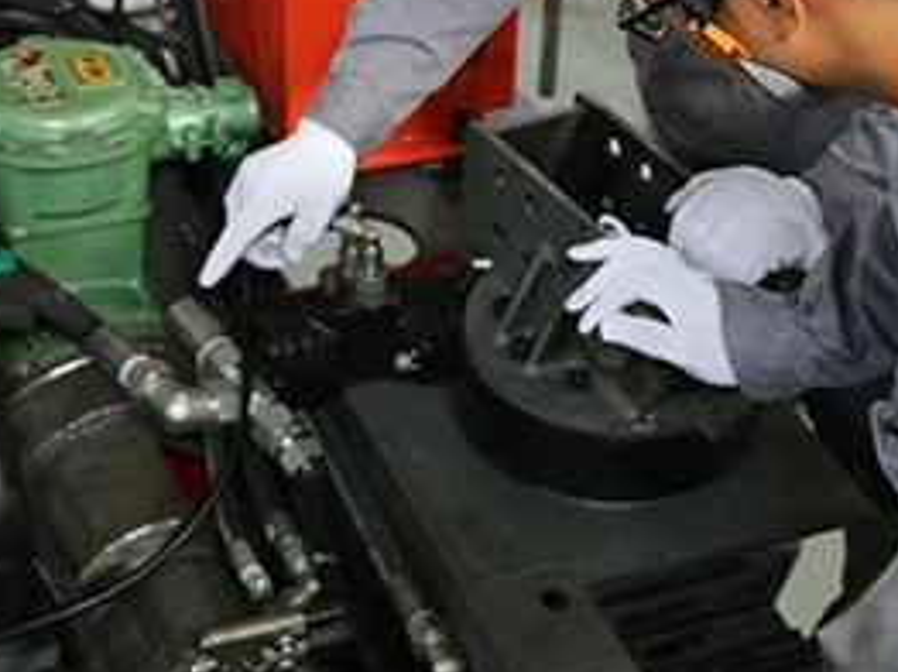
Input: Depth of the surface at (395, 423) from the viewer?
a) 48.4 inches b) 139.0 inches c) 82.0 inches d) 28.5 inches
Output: c
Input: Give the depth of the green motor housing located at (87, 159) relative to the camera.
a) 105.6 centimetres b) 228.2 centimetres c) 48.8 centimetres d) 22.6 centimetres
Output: b
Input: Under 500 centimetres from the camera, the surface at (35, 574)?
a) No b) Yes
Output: b
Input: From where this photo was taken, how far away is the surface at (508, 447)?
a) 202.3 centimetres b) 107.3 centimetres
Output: a
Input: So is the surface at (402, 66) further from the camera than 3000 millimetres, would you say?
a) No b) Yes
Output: a
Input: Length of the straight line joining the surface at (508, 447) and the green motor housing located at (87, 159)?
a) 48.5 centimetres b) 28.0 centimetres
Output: a
